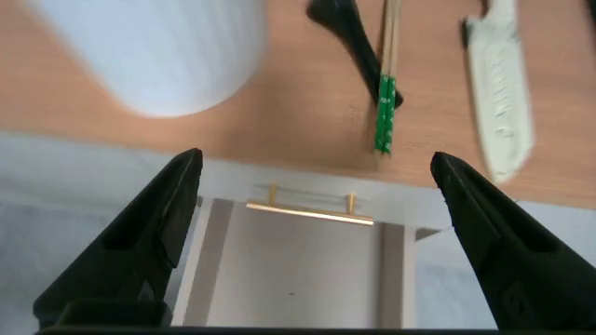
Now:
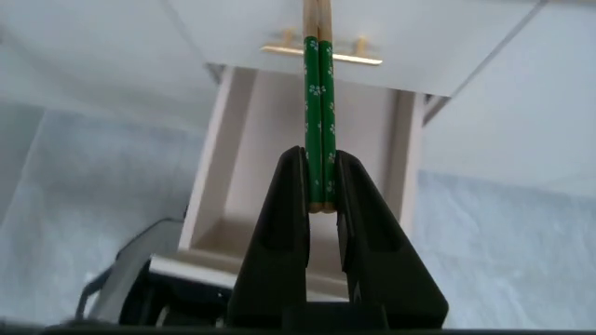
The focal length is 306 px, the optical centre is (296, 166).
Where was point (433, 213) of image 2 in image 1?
[426, 309]
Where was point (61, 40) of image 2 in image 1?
[20, 173]
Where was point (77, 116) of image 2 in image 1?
[40, 209]
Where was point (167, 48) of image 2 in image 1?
[139, 187]
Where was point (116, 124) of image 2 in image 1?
[84, 216]
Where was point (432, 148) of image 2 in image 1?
[422, 252]
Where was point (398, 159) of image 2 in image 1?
[392, 288]
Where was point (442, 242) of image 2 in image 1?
out of view
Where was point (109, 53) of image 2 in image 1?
[74, 184]
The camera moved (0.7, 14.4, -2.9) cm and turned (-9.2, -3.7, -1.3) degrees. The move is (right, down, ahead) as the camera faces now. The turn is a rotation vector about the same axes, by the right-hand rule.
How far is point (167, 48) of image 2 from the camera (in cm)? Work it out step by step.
Same point in image 1: (139, 187)
Lens distortion: small
Without the rotation = (139, 187) rotated by (9.2, 3.7, 1.3) degrees = (163, 135)
Parallax in y = 135 − 48 = 87 px
Pixels from centre = 135 − 166 = -31 px
Depth = (focal length × move down − pixels from centre × move ahead) / parallax = (306 × 14.4 − (-31) × (-2.9)) / 87 = (4406.4 − 89.9) / 87 = 4316.5 / 87 = 49.6 cm
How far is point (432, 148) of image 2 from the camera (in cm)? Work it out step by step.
Same point in image 1: (422, 252)
Lens distortion: small
Without the rotation = (422, 252) rotated by (9.2, 3.7, 1.3) degrees = (440, 206)
Parallax in y = 206 − 148 = 58 px
Pixels from centre = 206 − 166 = 40 px
Depth = (focal length × move down − pixels from centre × move ahead) / parallax = (306 × 14.4 − 40 × (-2.9)) / 58 = (4406.4 − (-116)) / 58 = 4522.4 / 58 = 78.0 cm
